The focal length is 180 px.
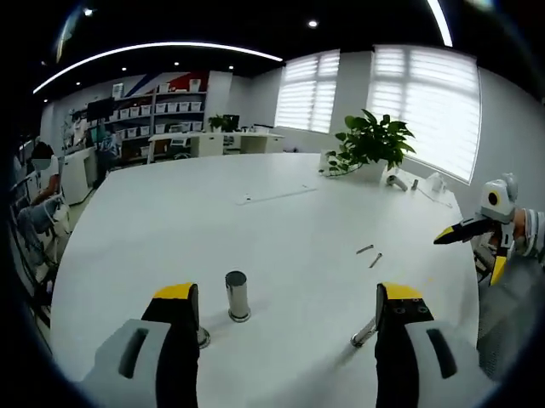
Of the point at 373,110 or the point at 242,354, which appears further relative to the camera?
the point at 373,110

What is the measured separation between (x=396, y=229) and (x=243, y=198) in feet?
1.337

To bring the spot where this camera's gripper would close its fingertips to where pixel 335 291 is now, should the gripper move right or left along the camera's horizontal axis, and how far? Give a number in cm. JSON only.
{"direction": "right", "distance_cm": 6.8}

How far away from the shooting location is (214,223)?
33.2 centimetres

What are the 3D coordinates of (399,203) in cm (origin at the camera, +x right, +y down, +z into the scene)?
(45.1, -1.6, 59.6)

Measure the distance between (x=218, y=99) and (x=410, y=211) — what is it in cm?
526.5

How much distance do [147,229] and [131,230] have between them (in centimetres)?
3.9

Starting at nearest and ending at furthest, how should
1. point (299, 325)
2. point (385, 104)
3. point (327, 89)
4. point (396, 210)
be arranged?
point (299, 325)
point (396, 210)
point (385, 104)
point (327, 89)

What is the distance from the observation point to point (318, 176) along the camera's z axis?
2.447 feet

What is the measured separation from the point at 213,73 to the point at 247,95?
52.15 inches

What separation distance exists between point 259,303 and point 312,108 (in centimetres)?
359.8

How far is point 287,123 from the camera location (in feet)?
12.149

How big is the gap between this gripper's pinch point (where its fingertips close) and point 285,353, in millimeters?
89

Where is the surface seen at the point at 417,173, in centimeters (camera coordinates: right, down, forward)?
(172.9, -43.8, 182.4)

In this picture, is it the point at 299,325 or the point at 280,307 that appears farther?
the point at 280,307

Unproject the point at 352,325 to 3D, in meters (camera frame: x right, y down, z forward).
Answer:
(0.083, 0.141, 0.169)

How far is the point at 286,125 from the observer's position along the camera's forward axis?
3.729 m

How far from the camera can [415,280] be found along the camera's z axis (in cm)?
23.6

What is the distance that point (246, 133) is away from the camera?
9.917ft

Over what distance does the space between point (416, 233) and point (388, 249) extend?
0.546 feet

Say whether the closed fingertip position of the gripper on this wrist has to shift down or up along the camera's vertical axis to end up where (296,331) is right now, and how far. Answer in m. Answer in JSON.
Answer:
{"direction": "down", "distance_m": 0.076}

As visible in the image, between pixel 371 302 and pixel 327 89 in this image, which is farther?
pixel 327 89

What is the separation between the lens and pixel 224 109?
4.396 metres

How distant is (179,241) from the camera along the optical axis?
0.266 meters

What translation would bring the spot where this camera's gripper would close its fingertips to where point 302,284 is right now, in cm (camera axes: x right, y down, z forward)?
(2.3, 4.5, 11.2)

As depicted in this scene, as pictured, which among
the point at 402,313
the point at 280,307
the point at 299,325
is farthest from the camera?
the point at 280,307

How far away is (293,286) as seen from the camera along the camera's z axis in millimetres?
223
